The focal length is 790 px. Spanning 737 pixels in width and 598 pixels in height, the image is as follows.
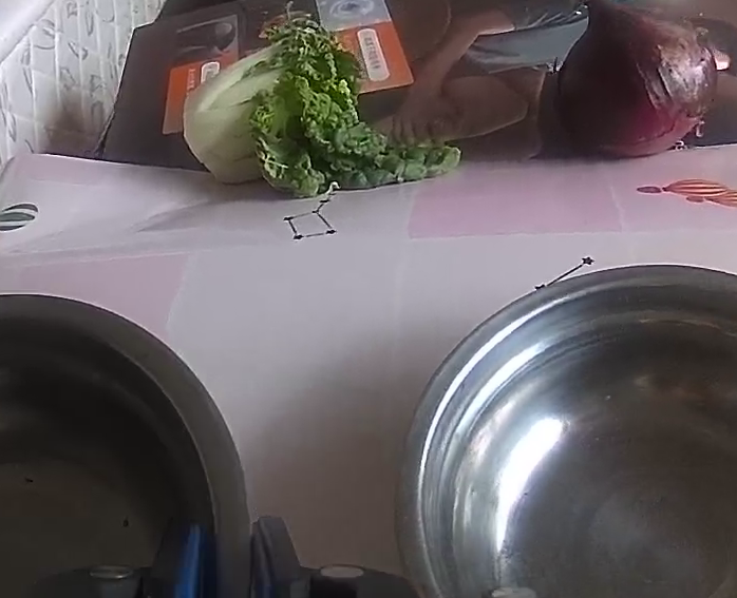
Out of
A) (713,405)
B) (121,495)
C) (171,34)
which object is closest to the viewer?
(121,495)

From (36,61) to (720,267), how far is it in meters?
0.657

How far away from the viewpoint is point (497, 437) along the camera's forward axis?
25.1 centimetres

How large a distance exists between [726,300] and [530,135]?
0.255 m

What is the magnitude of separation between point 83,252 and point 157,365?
0.261 metres

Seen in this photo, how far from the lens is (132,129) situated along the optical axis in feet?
1.869

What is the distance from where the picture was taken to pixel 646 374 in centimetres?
26.6

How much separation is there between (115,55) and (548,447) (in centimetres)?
82.7

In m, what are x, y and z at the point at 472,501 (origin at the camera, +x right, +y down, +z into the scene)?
(0.033, 0.062, 0.238)

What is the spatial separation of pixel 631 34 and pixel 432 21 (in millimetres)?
235

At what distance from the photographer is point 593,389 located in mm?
267

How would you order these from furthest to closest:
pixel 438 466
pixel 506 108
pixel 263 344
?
pixel 506 108 → pixel 263 344 → pixel 438 466

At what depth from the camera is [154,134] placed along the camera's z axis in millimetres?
557

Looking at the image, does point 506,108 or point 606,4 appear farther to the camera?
point 506,108

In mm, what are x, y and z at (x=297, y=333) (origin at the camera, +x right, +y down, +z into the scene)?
(-30, 15, 333)

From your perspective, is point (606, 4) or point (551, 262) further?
point (606, 4)

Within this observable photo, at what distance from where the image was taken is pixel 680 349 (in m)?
0.263

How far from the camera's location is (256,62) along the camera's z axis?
1.505ft

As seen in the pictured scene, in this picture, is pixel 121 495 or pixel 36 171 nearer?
pixel 121 495

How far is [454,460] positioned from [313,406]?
0.085 m

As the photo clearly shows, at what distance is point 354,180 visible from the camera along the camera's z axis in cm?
43.0

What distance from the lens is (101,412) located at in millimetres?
174

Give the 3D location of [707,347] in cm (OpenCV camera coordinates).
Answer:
(12.0, 1.5, 25.9)
